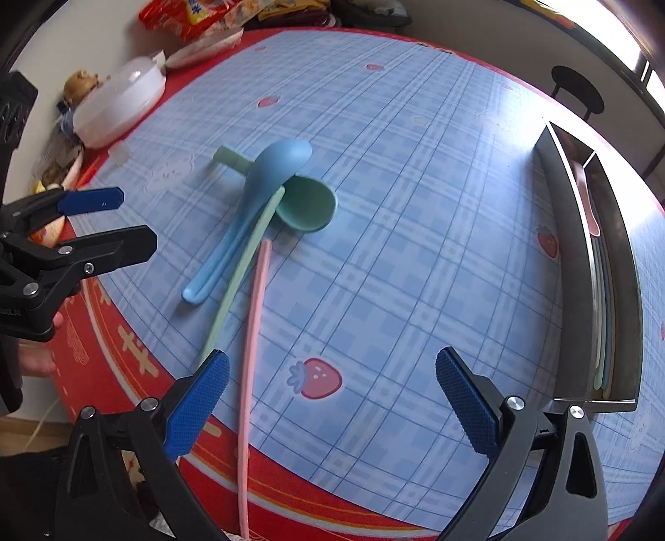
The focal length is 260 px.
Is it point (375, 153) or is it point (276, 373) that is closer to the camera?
point (276, 373)

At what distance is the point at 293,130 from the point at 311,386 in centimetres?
22.1

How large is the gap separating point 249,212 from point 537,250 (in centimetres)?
22.4

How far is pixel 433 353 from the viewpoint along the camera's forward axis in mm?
139

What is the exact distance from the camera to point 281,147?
0.17 meters

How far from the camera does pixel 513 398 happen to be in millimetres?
63

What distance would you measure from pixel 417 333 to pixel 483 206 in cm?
11.7

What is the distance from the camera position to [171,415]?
0.196ft

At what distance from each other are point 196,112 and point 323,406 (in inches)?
14.54

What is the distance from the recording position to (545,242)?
15.6cm

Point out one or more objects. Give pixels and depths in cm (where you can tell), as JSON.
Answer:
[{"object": "white lidded bowl", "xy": [121, 100]}, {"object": "metal utensil tray", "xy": [582, 233]}, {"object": "green chopstick", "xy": [241, 266], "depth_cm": 15.7}, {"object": "green spoon", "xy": [310, 206], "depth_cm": 16.2}, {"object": "pink chopstick", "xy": [252, 346], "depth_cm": 14.6}, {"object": "pink spoon", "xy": [584, 195]}]

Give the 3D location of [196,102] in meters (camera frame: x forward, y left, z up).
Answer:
(0.273, 0.197, 0.256)

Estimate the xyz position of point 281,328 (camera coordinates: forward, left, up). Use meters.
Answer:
(0.152, 0.030, -0.031)

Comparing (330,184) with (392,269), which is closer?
(392,269)

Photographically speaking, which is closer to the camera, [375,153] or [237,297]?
[237,297]

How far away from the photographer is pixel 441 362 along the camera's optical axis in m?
0.10

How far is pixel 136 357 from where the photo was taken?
150 mm

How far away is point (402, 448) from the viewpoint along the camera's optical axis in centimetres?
12.0
